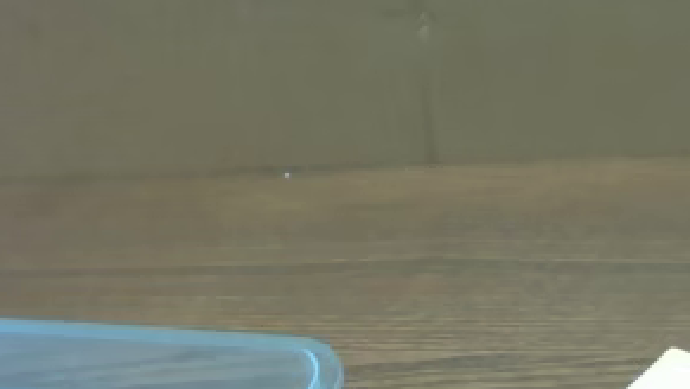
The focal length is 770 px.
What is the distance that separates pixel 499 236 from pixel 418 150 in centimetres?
14.5

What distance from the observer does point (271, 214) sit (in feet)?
1.991

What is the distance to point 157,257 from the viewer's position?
574 mm

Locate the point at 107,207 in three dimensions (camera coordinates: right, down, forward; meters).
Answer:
(-0.195, 0.011, 0.670)

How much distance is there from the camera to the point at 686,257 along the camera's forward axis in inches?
18.09

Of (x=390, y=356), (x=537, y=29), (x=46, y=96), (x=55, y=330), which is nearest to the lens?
(x=55, y=330)

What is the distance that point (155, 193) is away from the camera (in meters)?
0.682

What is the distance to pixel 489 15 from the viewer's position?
1.882ft

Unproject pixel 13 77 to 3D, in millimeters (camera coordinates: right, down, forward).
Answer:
(-285, -102, 703)

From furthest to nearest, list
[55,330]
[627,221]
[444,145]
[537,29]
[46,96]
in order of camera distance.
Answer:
[46,96] → [444,145] → [537,29] → [627,221] → [55,330]

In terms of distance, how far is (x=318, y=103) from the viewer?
642 millimetres

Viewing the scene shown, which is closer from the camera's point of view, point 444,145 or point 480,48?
point 480,48

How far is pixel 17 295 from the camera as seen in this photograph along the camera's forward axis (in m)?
0.555

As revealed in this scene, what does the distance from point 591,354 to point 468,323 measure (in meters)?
0.074

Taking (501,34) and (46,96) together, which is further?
(46,96)

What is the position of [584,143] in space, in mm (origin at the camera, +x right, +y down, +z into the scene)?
(193, -41, 601)

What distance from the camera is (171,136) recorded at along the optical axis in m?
0.692

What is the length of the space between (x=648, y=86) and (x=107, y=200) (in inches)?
17.90

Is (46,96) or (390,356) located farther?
(46,96)

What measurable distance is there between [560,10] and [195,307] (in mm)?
333

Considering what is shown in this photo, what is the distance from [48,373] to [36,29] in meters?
0.428

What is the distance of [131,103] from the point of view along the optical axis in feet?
2.251

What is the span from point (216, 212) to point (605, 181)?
1.000 feet
